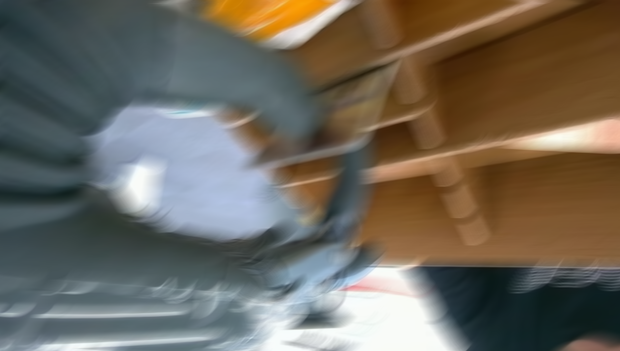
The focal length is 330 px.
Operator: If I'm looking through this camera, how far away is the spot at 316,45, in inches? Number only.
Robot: 6
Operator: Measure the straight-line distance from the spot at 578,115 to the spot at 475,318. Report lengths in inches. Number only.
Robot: 27
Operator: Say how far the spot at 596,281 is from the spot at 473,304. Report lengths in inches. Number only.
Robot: 9
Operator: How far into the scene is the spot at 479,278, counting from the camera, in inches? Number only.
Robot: 27
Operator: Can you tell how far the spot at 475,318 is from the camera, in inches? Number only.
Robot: 27
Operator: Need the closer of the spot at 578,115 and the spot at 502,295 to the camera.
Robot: spot at 578,115
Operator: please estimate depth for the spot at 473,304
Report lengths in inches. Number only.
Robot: 27
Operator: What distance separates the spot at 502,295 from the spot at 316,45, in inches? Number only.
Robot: 28
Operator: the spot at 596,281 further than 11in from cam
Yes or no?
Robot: yes
